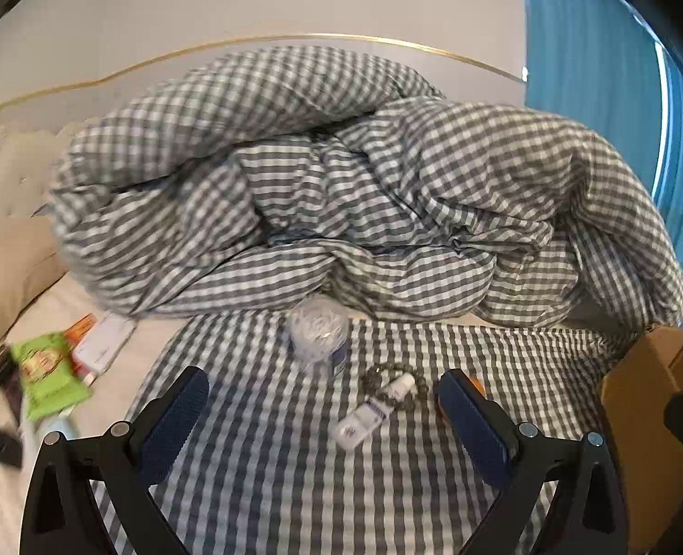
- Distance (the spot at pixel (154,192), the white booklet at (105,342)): 0.224 m
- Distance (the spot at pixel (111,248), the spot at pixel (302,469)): 0.307 m
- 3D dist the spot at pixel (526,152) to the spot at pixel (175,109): 0.398 m
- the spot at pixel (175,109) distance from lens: 0.213 m
